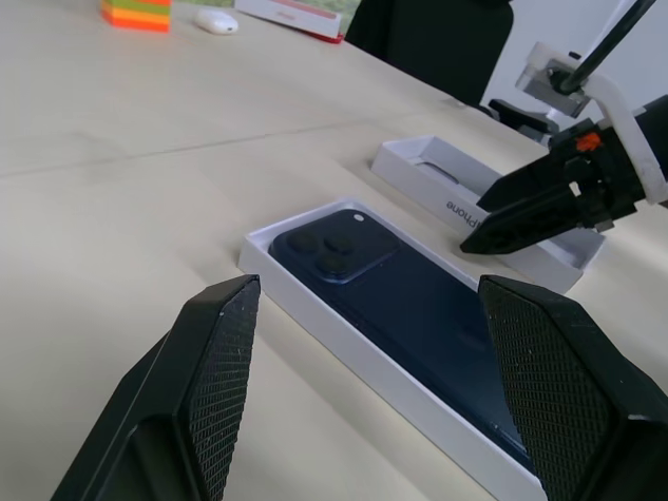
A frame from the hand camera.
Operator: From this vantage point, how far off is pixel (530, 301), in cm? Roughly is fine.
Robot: 8
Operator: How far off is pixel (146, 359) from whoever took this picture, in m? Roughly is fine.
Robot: 0.07
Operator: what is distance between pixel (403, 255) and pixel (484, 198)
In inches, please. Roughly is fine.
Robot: 5
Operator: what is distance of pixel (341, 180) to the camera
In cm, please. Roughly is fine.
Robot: 31
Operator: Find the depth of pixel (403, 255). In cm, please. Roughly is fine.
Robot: 22
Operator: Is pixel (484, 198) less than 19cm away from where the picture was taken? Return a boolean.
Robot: False
